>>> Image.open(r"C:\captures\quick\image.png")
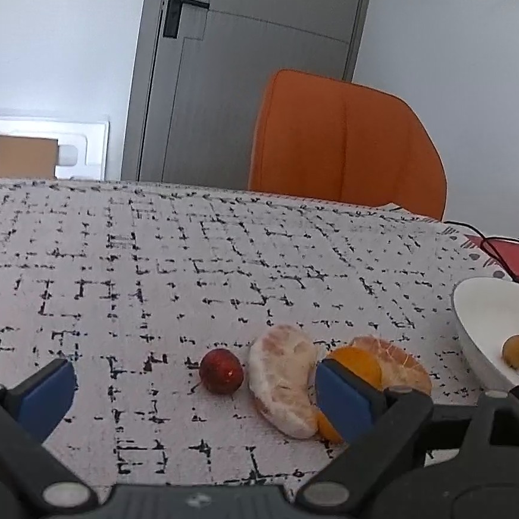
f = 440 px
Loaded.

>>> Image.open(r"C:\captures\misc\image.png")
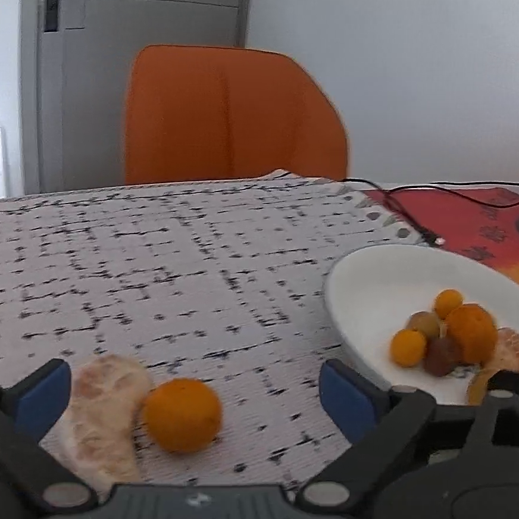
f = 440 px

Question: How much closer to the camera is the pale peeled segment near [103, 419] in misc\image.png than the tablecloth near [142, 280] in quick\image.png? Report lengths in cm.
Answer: 12.5

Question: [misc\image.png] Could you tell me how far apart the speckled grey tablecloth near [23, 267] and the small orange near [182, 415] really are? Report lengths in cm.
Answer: 20.0

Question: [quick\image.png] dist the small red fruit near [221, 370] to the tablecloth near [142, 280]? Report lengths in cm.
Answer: 11.7

